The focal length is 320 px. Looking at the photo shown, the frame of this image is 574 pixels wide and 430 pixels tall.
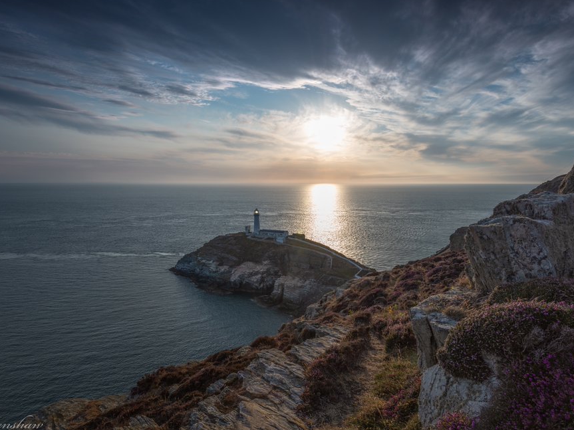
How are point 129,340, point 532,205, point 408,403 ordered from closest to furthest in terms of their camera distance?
point 408,403 < point 532,205 < point 129,340

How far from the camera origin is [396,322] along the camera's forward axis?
653 inches

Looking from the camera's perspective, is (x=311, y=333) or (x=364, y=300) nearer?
(x=311, y=333)

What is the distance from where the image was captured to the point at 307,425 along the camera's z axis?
36.2 feet

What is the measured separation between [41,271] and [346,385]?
75.4 metres

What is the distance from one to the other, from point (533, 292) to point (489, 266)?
1.68 meters

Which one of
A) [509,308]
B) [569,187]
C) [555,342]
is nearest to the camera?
[555,342]

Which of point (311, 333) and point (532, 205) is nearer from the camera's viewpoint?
point (532, 205)

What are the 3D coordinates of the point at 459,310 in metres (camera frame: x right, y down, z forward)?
(5.47, 3.02, 9.93)

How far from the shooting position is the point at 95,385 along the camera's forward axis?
31.0m

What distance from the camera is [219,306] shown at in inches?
2130

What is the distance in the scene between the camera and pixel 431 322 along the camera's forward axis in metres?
9.70

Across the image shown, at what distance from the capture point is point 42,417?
2064 centimetres

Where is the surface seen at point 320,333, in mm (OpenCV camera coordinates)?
(2037, 7157, 19111)

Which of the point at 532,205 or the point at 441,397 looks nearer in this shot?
the point at 441,397

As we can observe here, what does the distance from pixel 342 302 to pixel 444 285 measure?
32.3 feet

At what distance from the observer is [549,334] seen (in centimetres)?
629

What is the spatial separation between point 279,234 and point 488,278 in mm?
66067

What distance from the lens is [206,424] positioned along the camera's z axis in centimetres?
1159

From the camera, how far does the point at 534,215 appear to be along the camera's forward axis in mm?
11095

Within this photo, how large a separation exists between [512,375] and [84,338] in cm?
4629

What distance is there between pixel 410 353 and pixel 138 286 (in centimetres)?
5719

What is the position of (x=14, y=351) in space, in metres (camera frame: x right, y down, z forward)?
(-30.61, 15.47, 37.41)
